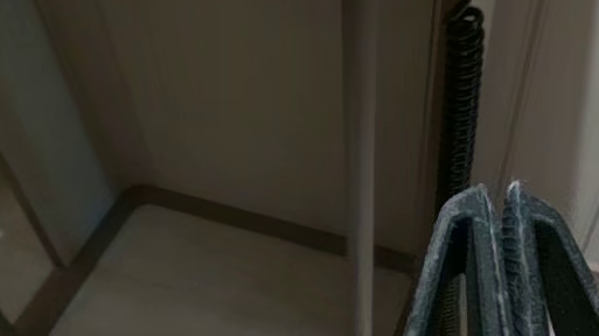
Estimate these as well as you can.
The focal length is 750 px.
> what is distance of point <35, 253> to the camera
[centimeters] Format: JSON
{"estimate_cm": 118.3}
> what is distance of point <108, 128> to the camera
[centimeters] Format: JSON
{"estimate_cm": 117.6}
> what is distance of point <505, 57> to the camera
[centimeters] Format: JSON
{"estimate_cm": 81.6}
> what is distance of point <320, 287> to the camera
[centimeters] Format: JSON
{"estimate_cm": 109.6}
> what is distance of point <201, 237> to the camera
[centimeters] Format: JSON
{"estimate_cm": 117.1}
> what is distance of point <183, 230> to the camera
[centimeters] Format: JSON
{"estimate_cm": 118.4}
